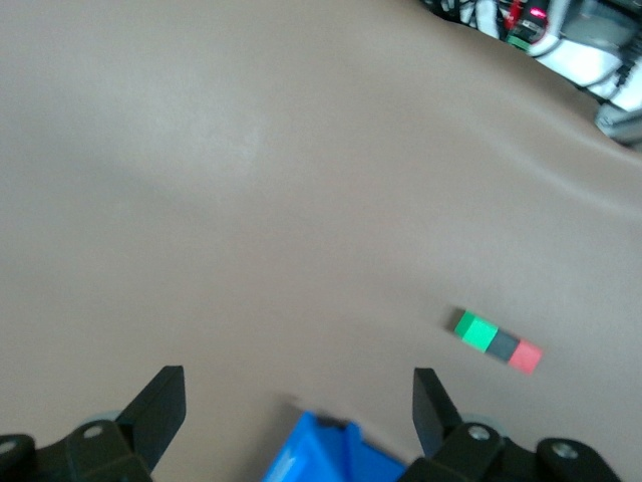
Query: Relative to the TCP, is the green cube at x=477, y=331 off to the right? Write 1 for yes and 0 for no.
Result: 1
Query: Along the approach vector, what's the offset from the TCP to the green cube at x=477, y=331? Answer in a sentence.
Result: Along the tool axis, the green cube at x=477, y=331 sits beyond the tool tip by 327 mm.
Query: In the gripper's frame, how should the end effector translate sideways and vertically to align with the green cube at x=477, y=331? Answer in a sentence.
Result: The in-plane displacement from the gripper axis to the green cube at x=477, y=331 amounts to 207 mm right and 78 mm down.
